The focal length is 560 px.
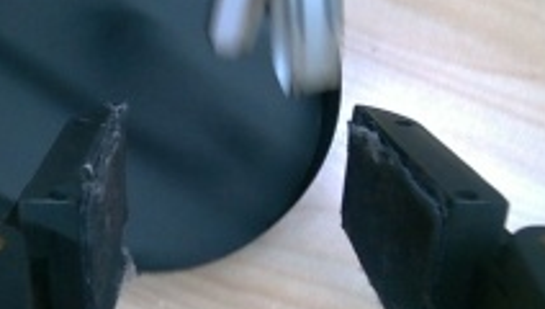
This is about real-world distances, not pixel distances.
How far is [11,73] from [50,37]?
0.078 ft

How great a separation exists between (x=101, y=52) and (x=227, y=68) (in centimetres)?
5.7

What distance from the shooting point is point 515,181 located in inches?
10.13

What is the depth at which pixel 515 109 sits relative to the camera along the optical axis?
266mm

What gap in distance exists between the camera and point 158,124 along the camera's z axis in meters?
0.239

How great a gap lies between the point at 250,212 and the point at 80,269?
6.45 inches

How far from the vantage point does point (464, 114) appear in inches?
10.31

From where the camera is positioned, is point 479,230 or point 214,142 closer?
point 479,230

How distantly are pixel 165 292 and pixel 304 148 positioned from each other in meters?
0.084

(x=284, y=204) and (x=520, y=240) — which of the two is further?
(x=284, y=204)

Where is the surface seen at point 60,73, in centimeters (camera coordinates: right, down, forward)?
(-9.5, -3.6, 23.9)

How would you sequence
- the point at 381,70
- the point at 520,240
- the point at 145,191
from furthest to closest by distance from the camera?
the point at 381,70 > the point at 145,191 > the point at 520,240

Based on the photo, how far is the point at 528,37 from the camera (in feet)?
0.906

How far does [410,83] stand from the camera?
262 mm

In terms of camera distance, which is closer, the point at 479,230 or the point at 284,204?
the point at 479,230

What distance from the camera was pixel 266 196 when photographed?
23.9 cm

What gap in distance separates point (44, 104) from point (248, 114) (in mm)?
90

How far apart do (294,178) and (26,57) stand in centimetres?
13.1

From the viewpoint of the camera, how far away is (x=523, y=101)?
10.53 inches

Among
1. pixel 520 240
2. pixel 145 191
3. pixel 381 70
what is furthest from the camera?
pixel 381 70

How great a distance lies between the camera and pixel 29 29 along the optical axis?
241 millimetres

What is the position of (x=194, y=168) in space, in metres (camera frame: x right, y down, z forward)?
(-0.034, 0.006, 0.237)

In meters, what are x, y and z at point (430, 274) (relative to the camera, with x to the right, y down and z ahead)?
(0.021, 0.016, 0.081)
